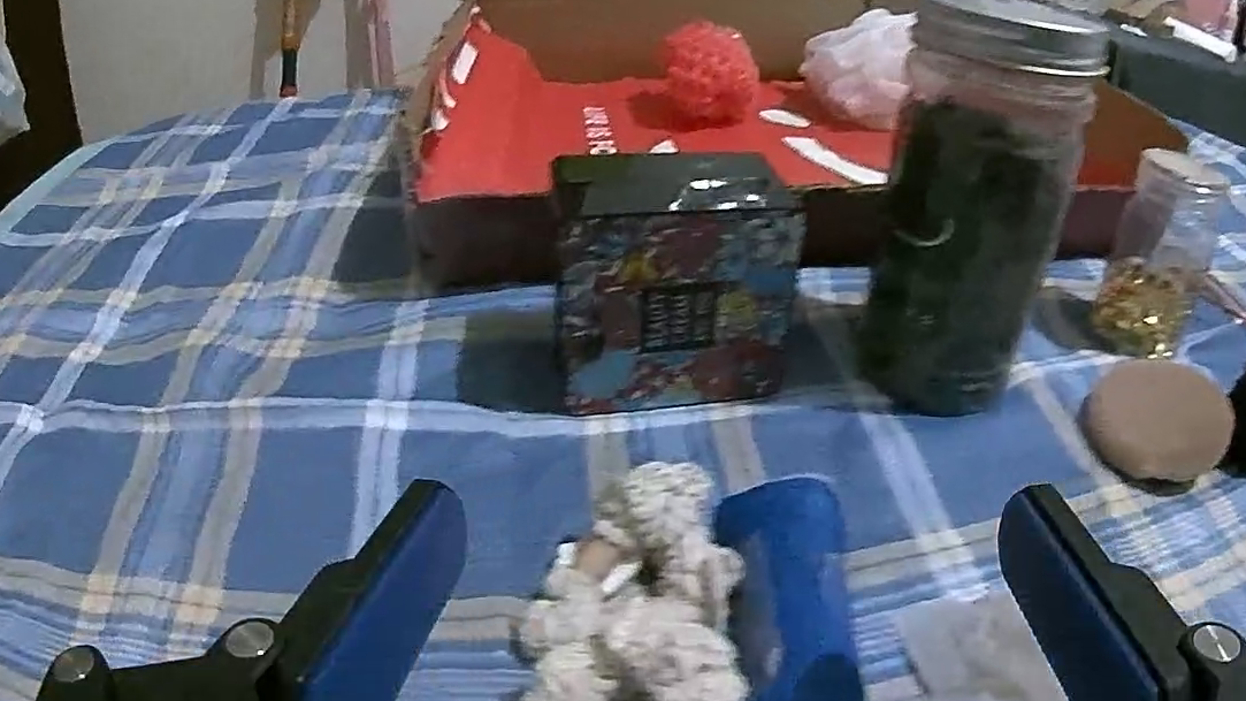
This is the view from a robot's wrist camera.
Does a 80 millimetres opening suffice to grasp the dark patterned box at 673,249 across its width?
Yes.
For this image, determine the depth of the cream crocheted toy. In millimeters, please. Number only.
115
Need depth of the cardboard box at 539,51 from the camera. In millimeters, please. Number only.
451
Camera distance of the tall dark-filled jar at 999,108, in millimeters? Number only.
171
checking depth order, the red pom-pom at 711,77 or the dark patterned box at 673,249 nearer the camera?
dark patterned box
